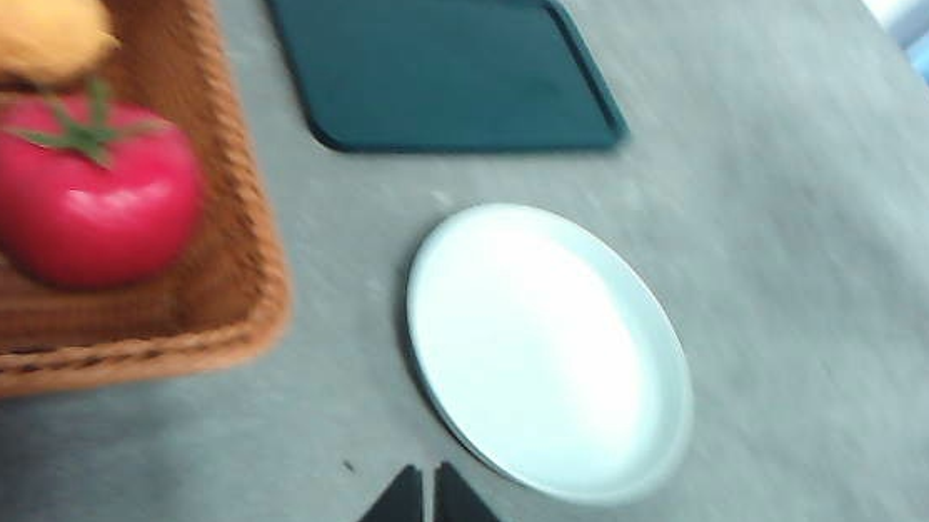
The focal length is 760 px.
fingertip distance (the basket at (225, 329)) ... 193 millimeters
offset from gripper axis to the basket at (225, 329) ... left: 81 millimeters; down: 42 millimeters
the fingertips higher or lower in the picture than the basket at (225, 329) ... lower
